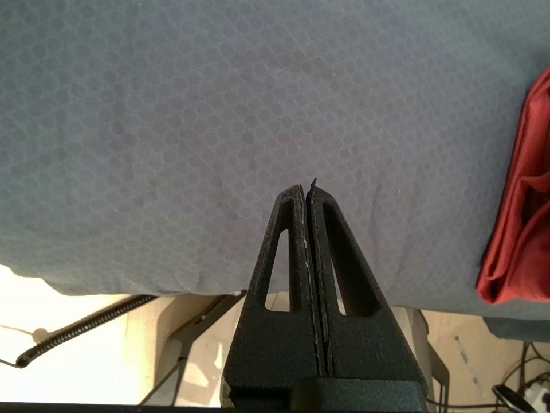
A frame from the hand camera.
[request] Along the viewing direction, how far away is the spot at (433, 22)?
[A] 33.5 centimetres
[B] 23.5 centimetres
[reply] B
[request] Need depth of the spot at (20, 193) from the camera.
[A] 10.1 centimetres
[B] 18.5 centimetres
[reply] B
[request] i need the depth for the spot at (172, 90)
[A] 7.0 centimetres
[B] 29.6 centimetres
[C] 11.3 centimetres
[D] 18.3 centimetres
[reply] D
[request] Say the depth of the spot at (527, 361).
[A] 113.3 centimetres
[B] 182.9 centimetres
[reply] A
